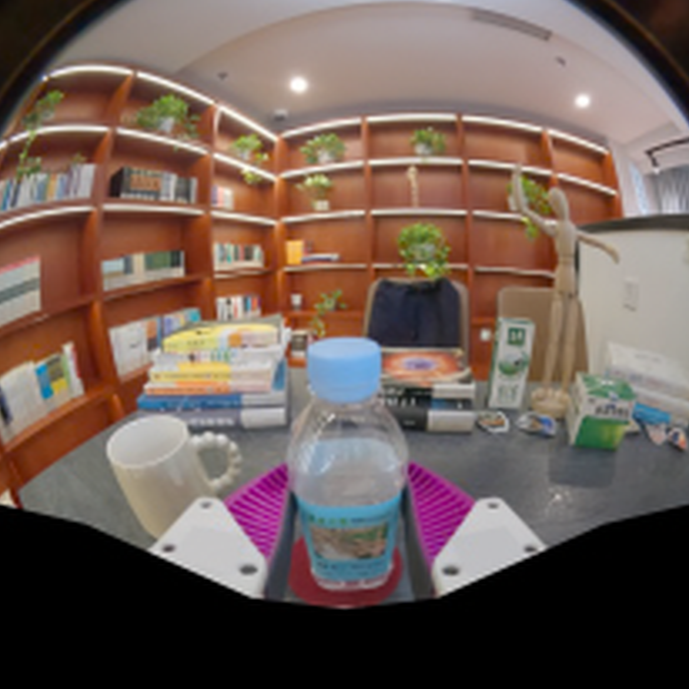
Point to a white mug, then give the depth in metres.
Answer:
(155, 473), 0.158 metres

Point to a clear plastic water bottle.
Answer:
[346, 466]

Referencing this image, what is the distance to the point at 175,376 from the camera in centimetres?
38.2

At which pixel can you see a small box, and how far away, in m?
(510, 369), 0.359 m

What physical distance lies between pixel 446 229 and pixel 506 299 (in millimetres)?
1057

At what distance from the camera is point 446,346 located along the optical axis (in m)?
0.895

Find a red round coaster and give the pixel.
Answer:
(346,597)

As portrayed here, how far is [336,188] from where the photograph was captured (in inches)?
82.81

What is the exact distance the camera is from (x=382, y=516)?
0.103 m

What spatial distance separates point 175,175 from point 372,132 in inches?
60.61

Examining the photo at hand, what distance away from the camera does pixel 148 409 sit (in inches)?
13.96

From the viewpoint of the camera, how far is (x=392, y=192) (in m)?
1.999

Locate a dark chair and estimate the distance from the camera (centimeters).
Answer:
(416, 319), 94.5 centimeters

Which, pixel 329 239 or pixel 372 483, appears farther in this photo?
pixel 329 239

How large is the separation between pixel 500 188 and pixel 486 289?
81.2 cm

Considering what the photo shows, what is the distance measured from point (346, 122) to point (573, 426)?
2.383 metres

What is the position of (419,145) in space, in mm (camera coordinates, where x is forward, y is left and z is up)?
(1730, -552, 1465)

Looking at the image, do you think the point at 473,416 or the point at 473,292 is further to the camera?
the point at 473,292

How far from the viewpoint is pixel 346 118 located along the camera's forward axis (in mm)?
1764

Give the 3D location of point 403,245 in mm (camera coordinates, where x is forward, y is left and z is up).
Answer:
(1972, -415, 702)

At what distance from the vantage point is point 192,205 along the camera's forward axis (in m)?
1.333

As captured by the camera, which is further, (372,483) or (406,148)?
(406,148)
